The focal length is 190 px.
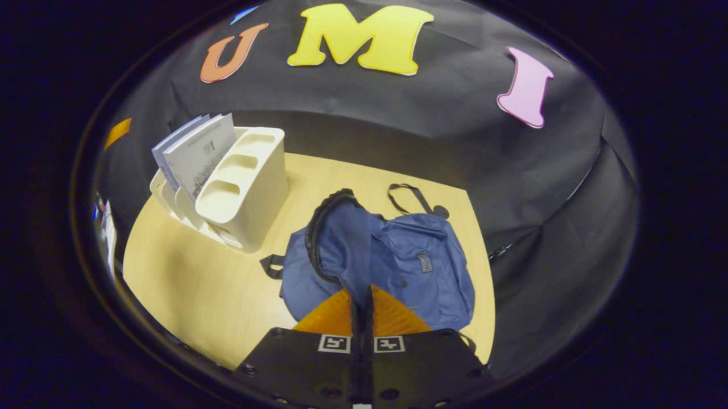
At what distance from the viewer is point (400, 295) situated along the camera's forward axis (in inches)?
12.20

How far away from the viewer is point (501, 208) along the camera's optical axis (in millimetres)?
558

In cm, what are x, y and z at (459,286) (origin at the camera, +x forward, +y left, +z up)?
(32.4, -20.4, -15.0)

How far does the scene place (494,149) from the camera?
0.403m

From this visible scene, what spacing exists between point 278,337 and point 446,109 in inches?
21.00

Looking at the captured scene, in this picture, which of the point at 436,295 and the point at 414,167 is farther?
the point at 414,167

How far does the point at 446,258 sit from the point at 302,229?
1.061ft

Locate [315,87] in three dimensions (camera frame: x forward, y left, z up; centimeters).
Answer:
(36.2, 11.8, 40.1)

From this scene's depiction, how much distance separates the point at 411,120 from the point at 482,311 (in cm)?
57.5

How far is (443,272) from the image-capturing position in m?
0.353

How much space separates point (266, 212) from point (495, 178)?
67.7cm

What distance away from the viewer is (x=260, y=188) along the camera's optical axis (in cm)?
30.9

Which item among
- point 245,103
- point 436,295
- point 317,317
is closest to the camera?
point 317,317

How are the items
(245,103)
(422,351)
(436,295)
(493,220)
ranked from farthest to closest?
(493,220) → (245,103) → (436,295) → (422,351)

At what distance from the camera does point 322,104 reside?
0.405 m

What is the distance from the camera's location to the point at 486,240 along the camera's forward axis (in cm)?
70.0

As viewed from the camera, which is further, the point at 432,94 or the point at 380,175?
the point at 380,175

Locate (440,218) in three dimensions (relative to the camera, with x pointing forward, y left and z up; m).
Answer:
(0.428, -0.195, 0.010)

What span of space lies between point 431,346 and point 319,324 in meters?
0.058

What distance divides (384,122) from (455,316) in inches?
21.10

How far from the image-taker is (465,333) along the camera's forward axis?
301 millimetres

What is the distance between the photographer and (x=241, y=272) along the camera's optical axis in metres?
0.327

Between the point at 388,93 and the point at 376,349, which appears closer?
the point at 376,349
